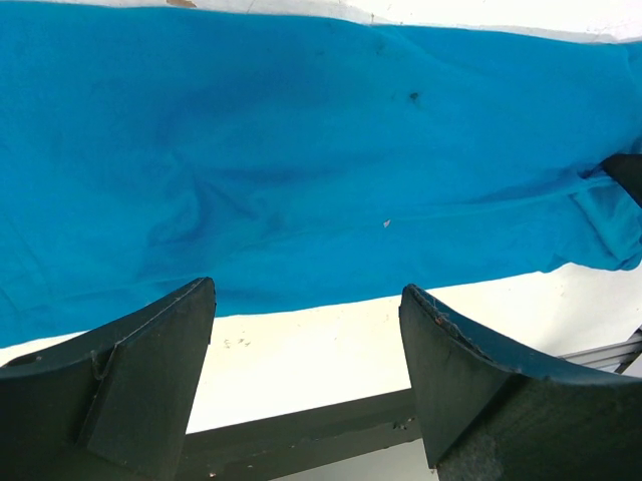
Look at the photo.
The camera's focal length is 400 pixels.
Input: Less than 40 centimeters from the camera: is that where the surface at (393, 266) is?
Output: Yep.
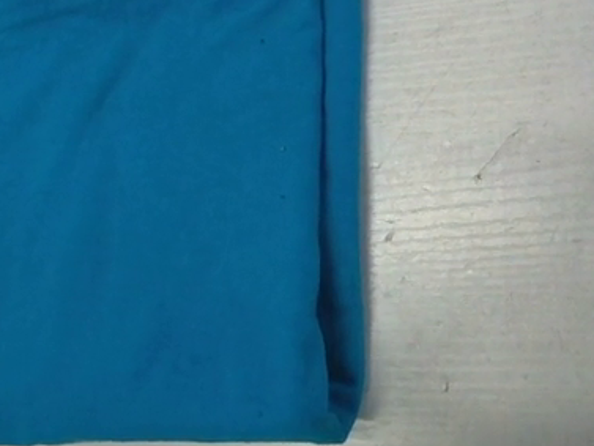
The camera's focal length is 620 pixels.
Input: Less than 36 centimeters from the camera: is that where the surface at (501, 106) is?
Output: Yep.
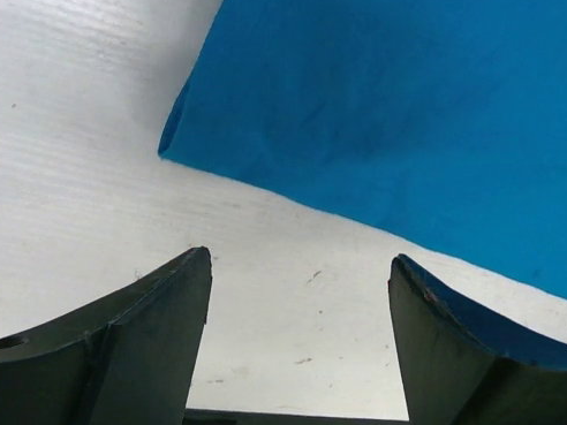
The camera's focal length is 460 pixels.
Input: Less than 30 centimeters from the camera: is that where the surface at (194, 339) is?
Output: Yep.
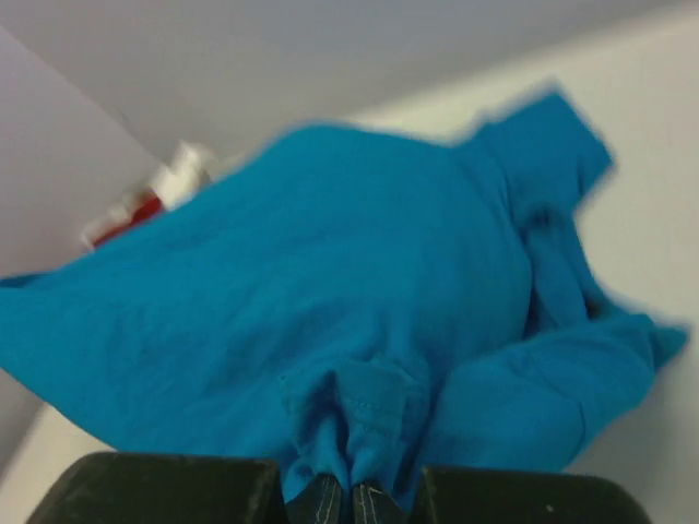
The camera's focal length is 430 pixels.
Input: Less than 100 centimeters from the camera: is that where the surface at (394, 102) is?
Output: Yep.
